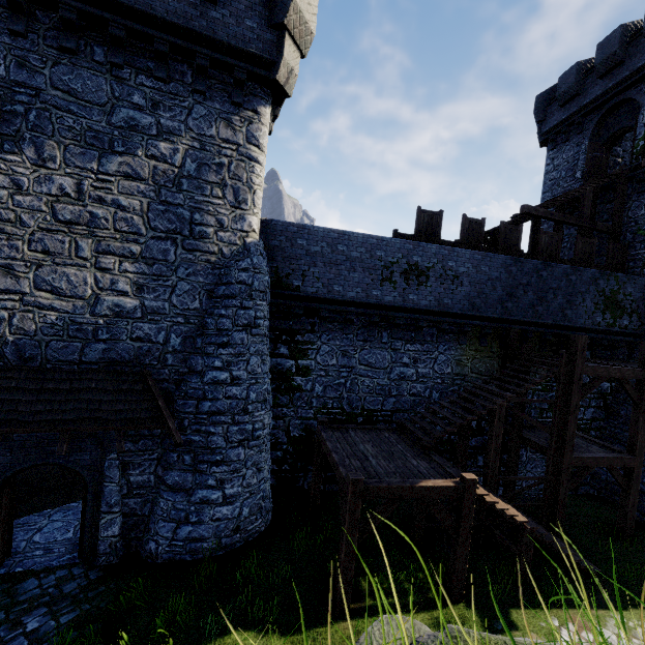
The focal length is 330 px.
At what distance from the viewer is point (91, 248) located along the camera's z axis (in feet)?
28.3

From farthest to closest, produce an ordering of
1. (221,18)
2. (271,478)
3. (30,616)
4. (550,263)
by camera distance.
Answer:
(550,263)
(271,478)
(221,18)
(30,616)

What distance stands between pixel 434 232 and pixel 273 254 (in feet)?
22.9

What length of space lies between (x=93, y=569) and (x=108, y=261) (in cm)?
816

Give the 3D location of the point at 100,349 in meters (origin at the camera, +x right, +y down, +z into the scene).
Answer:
(-5.90, 0.72, 8.85)

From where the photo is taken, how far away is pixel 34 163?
8.10 metres

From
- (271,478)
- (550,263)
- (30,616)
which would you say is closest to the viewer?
(30,616)

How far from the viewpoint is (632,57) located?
16562 millimetres

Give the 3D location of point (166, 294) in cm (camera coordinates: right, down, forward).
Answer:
(-439, -78, 933)

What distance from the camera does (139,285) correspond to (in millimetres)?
9073

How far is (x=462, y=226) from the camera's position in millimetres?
14167

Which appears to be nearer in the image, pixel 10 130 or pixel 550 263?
pixel 10 130

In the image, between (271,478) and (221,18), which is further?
(271,478)

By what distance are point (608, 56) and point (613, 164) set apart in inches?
216

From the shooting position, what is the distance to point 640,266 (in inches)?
615

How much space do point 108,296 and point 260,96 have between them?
7.23 metres

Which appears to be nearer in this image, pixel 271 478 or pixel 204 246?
pixel 204 246

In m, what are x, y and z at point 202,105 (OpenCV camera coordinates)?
(-3.38, -6.11, 9.34)

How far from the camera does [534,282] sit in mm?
13930

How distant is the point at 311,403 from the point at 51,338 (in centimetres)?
826

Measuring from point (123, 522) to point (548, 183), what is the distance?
28.3 m

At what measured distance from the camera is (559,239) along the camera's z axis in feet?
49.6

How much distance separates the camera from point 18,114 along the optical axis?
7930 millimetres
